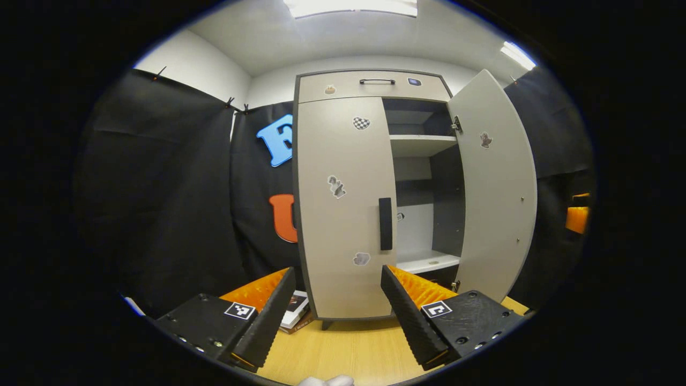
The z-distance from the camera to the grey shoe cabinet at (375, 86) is forty-two centimetres.
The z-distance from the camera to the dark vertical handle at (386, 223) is forty-one centimetres.
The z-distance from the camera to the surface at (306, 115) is forty-three centimetres.
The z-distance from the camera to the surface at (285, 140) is ninety centimetres.
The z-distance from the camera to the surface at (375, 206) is forty-two centimetres.
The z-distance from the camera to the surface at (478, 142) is thirty-one centimetres.
